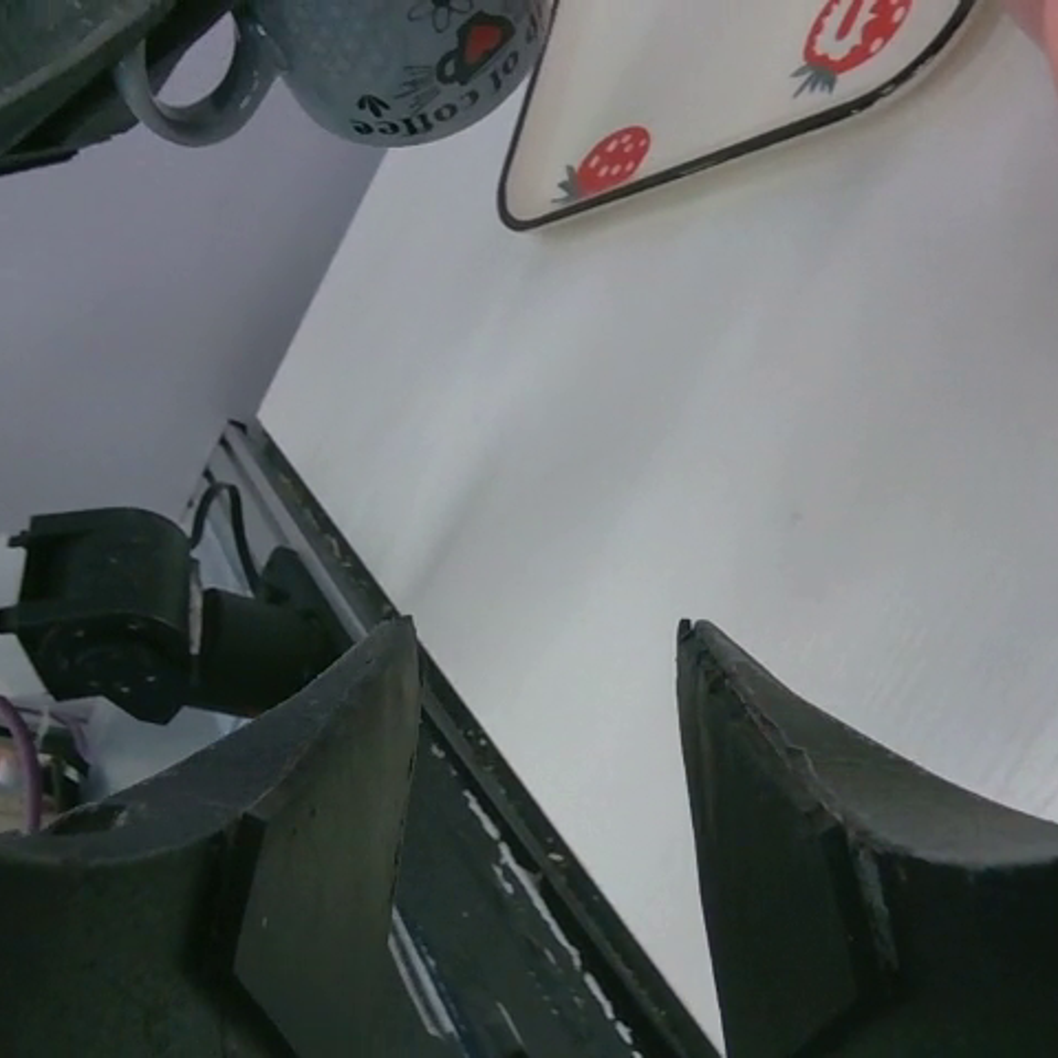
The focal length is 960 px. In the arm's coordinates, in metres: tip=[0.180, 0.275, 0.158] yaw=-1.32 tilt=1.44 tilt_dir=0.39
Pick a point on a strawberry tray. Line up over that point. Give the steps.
Strawberry tray: pixel (666, 93)
Spot straight below the gripper: (977, 792)
Gap right in the picture ≈ -0.071 m
Gap up in the picture ≈ 0.326 m
Picture right, in the arm's axes = (cos(yaw), sin(yaw)) = (cos(-1.32), sin(-1.32)) = (0.248, -0.969)
Picture up, in the arm's axes = (-sin(yaw), cos(yaw)) = (0.969, 0.248)
Move = gap right × picture right + gap up × picture up = -0.071 × (0.248, -0.969) + 0.326 × (0.969, 0.248) = (0.298, 0.150) m
Target = tip + move = (0.180, 0.275) + (0.298, 0.150) = (0.478, 0.425) m
Distance to move = √(0.298² + 0.150²) = 0.334 m
Lined up already (within 0.02 m)? 0.334 ≥ 0.02, so no
